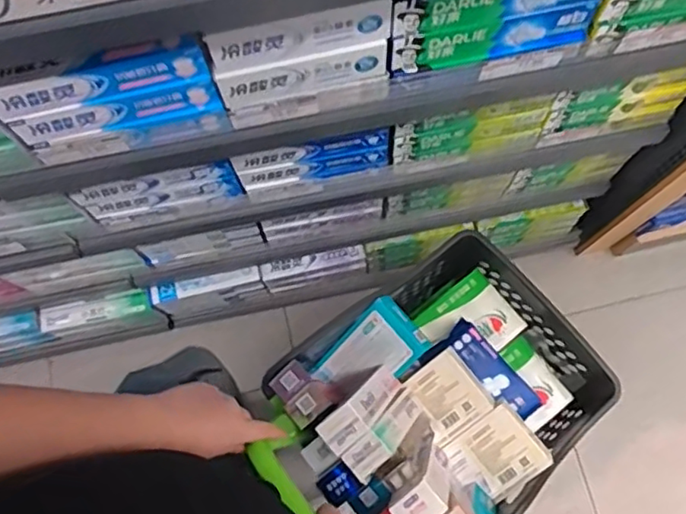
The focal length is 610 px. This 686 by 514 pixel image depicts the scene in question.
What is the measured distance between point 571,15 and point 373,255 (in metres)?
0.684

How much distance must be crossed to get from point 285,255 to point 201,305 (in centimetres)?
23.5

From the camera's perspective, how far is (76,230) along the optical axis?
926 mm

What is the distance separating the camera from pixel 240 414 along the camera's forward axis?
26.04 inches

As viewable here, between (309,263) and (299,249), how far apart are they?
52 mm

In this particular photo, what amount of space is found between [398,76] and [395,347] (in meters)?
0.418

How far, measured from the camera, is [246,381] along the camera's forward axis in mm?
1530

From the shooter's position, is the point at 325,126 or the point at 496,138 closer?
the point at 325,126

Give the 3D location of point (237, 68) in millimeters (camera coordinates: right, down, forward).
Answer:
(-112, -200, 647)

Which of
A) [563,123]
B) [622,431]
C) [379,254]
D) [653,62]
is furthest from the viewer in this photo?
[622,431]

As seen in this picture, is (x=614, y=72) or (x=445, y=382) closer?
(x=614, y=72)

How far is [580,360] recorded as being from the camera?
3.442 ft

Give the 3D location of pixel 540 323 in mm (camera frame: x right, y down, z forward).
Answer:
(348, 117, 1078)

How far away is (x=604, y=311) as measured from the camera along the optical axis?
4.864 feet

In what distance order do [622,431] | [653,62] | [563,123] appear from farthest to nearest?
1. [622,431]
2. [563,123]
3. [653,62]

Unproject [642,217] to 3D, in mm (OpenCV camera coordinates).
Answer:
(619, -83, 1265)

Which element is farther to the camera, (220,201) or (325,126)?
(220,201)

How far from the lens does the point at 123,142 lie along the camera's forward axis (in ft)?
2.361

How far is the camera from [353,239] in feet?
4.044

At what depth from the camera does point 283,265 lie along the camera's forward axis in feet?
4.107

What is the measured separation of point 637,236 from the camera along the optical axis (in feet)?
4.456

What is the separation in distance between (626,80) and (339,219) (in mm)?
519

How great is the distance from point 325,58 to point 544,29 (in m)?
0.252
